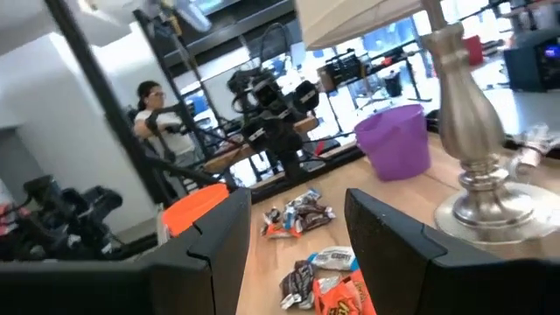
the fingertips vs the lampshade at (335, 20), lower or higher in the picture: lower
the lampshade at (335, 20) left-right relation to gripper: right
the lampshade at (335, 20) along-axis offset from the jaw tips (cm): 15.5
